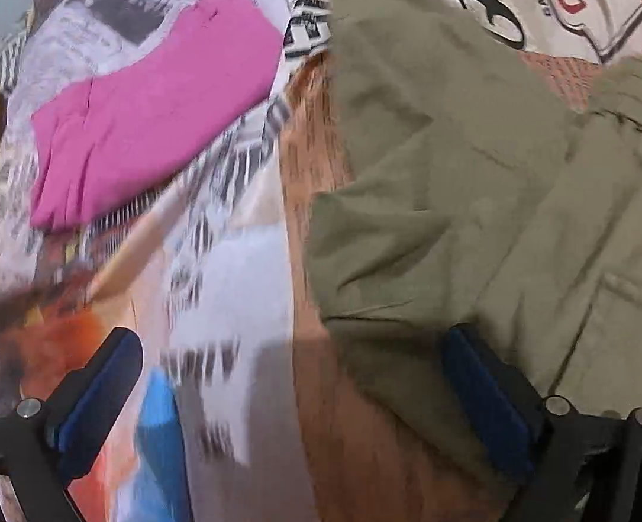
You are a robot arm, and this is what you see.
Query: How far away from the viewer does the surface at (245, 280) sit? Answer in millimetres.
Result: It's roughly 159 mm from the lens.
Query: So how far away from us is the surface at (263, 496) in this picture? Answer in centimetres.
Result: The depth is 12.0 cm.
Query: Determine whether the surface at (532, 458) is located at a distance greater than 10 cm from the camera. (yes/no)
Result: No.
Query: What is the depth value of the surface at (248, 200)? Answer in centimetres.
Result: Maybe 17.7 cm.
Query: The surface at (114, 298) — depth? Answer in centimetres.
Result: The surface at (114, 298) sits about 22.0 cm away.
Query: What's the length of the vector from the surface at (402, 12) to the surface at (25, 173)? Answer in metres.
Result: ~0.361 m
